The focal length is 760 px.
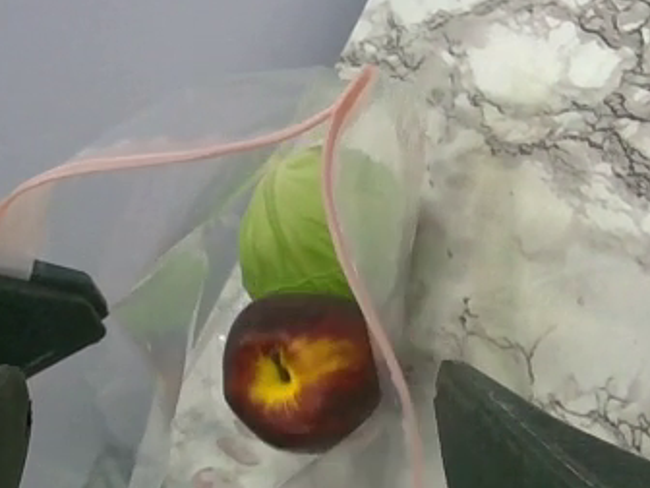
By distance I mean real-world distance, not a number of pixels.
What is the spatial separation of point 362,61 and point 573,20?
0.611ft

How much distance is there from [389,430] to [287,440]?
0.078 m

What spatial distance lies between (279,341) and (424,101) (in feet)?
0.736

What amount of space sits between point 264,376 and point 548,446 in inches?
9.22

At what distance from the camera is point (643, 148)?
34.6cm

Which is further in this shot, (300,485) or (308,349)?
(300,485)

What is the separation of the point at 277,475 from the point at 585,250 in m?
0.218

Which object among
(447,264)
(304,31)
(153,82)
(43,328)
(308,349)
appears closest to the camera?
(43,328)

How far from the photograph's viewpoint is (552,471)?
92mm

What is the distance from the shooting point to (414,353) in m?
0.402

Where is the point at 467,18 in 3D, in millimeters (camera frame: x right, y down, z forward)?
(88, -140, 489)

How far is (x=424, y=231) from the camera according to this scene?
1.432 ft

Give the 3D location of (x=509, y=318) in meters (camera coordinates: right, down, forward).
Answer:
(0.086, 0.035, 0.363)

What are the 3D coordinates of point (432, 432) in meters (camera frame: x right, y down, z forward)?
(0.052, 0.092, 0.369)

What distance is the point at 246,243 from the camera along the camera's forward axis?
0.404 m

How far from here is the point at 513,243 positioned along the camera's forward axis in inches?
14.99

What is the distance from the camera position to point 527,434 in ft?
0.340

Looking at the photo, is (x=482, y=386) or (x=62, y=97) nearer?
(x=482, y=386)

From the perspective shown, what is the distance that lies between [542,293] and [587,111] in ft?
0.307

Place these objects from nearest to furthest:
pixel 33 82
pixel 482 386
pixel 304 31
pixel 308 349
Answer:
pixel 482 386 < pixel 308 349 < pixel 33 82 < pixel 304 31

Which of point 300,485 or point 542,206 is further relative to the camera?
point 300,485

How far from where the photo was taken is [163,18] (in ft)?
1.895

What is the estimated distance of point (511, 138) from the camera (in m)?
0.413
